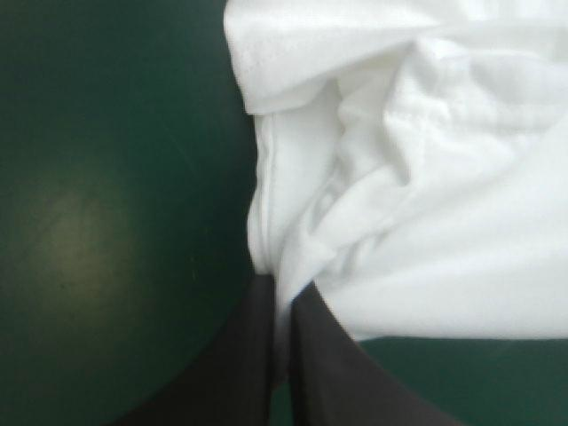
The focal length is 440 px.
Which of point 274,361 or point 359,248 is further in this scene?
point 359,248

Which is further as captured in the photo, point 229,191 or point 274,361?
point 229,191

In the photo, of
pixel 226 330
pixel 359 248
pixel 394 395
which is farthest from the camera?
pixel 359 248

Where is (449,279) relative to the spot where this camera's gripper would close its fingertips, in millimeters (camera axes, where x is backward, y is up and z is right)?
(-38, 0, 59)

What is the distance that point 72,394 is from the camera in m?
0.185

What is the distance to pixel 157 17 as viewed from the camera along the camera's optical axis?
177 mm

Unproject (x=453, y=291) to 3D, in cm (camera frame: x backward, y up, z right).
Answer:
(-15.9, -3.6, 6.2)

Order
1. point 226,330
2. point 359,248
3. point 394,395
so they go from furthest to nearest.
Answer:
point 359,248 > point 226,330 > point 394,395

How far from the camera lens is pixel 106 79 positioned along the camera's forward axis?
0.579 ft

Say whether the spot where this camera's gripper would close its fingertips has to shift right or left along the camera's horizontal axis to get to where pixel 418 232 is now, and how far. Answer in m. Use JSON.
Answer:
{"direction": "right", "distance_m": 0.047}

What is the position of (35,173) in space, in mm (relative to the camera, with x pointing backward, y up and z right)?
(-178, 7, -99)

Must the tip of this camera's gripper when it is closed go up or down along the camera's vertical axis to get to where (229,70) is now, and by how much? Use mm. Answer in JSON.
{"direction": "up", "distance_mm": 80}

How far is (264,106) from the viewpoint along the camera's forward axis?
162 millimetres

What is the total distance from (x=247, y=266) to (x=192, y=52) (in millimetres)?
90

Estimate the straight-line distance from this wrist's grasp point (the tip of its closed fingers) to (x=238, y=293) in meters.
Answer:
0.069

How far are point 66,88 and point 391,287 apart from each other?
147 millimetres

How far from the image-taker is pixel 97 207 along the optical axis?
180mm

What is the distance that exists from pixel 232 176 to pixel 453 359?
123 mm

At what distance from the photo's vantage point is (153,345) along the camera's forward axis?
18.8 cm

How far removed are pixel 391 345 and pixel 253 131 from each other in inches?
4.22

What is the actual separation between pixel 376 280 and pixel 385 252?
1.0 cm

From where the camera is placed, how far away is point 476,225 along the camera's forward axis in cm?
16.0

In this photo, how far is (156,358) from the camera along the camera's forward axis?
186mm

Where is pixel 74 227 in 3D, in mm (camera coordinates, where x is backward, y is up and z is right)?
(-180, -15, -84)

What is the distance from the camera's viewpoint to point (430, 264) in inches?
6.18

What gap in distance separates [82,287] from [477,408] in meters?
0.176

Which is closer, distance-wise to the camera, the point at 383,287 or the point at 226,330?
the point at 226,330
